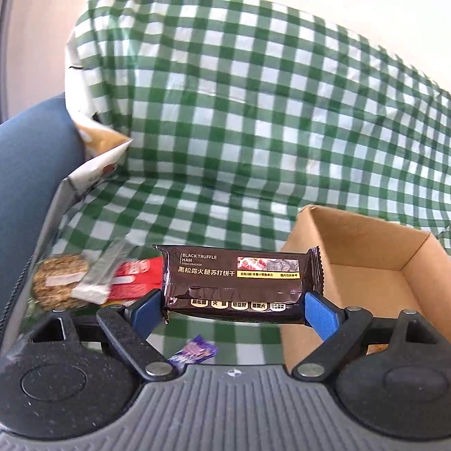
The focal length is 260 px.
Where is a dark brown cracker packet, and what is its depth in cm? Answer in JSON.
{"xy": [211, 282], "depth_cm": 13.6}
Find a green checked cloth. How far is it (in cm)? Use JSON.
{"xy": [255, 111], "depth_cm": 45.9}
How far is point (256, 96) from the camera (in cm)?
45.3
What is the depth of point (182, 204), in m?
0.47
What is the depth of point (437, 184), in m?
0.57
